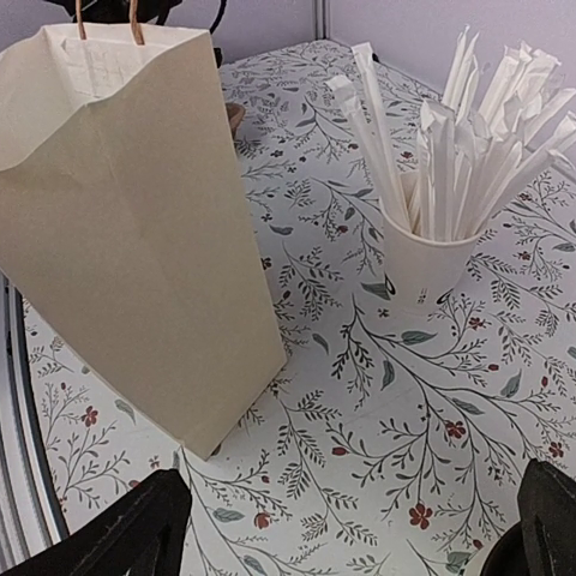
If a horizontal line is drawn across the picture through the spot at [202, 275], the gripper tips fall below it.
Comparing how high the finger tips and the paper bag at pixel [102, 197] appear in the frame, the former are lower.
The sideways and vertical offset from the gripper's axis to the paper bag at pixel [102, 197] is 8.6 centimetres left and 6.2 centimetres up.
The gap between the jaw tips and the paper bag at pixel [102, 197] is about 12.4 centimetres.
